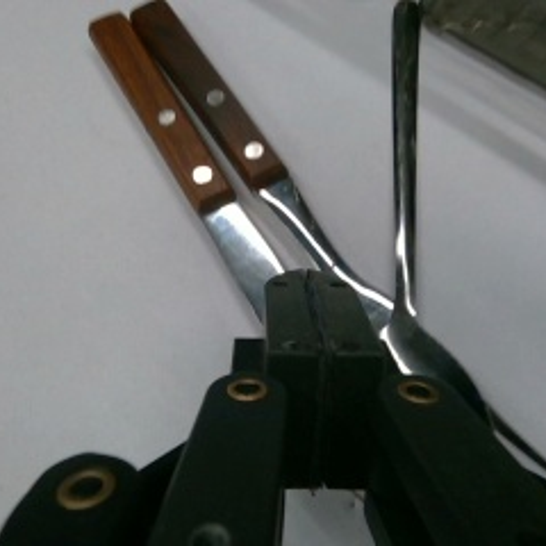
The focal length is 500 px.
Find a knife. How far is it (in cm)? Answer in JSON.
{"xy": [253, 262], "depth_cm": 14.2}
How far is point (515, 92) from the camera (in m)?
0.168
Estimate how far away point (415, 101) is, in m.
0.169
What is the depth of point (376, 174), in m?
0.156
